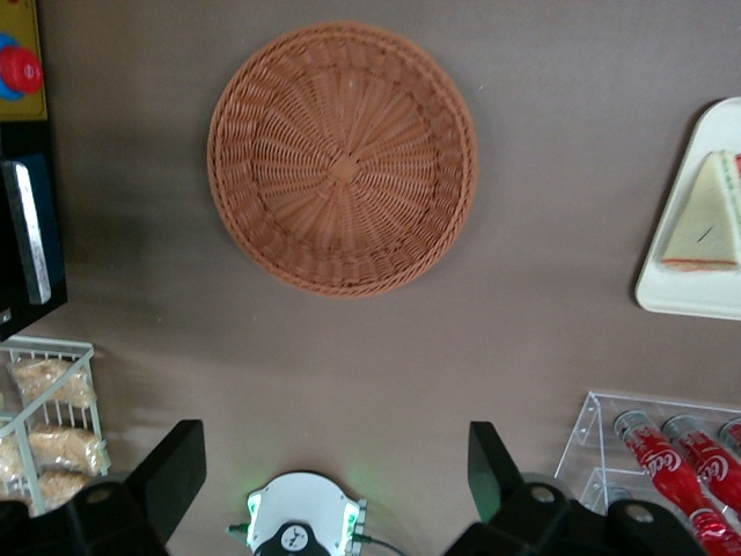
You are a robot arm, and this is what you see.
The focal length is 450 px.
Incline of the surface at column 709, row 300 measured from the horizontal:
3 deg
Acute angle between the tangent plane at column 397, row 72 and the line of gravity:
30 deg
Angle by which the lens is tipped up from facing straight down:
23 deg
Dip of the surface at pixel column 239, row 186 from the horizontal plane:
54 deg
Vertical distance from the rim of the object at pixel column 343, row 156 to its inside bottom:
44 mm
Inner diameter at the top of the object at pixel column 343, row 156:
274 mm
